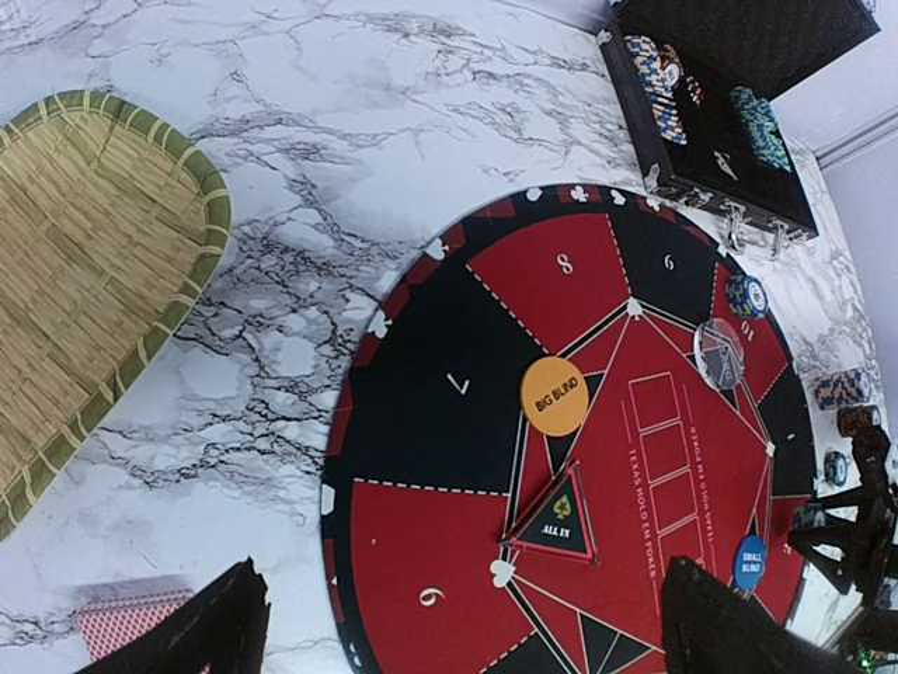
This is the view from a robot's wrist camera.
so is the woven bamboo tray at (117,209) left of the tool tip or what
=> yes
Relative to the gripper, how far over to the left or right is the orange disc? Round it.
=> 0.06m to the right
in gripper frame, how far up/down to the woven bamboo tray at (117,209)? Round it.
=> 0.07m up
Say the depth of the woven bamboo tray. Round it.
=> 0.20m
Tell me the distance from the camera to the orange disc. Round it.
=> 0.29m
